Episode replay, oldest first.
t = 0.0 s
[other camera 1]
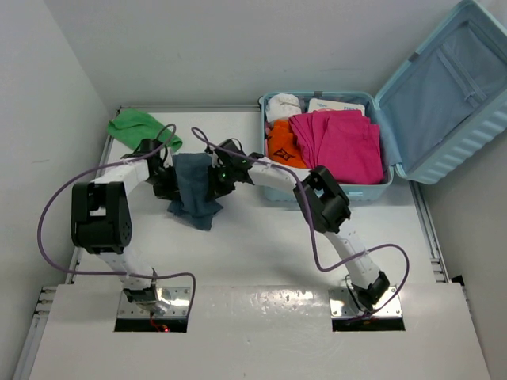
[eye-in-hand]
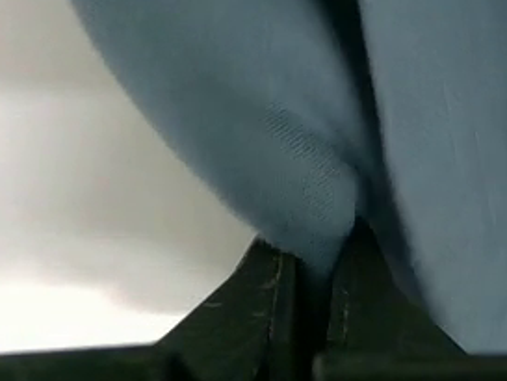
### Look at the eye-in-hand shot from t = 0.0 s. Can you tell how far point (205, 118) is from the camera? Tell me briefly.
The camera is 127mm from point (205, 118).

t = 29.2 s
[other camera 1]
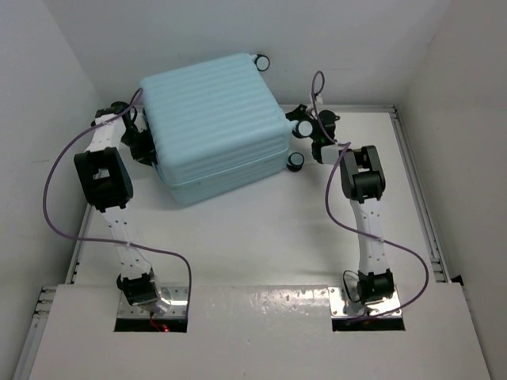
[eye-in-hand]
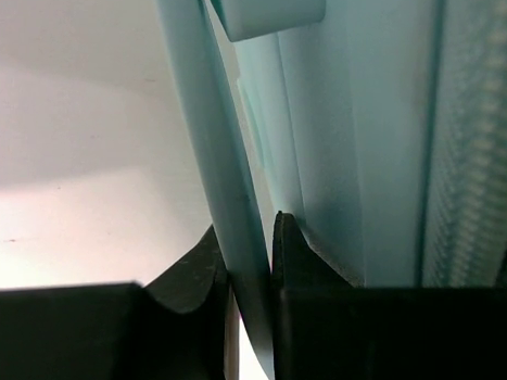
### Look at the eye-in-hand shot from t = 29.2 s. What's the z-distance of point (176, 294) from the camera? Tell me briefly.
That's 77mm.

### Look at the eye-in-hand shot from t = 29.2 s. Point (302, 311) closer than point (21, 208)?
Yes

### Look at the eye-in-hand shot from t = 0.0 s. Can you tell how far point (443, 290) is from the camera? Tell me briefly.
It's roughly 155mm from the lens.

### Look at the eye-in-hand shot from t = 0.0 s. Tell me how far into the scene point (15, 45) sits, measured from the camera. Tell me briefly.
Approximately 163mm.

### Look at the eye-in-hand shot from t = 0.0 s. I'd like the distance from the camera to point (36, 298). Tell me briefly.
It's 204mm away.

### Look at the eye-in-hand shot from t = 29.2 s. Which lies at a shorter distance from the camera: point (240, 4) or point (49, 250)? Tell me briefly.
I'd say point (240, 4).

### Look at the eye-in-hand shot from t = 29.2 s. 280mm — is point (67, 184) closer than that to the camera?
Yes

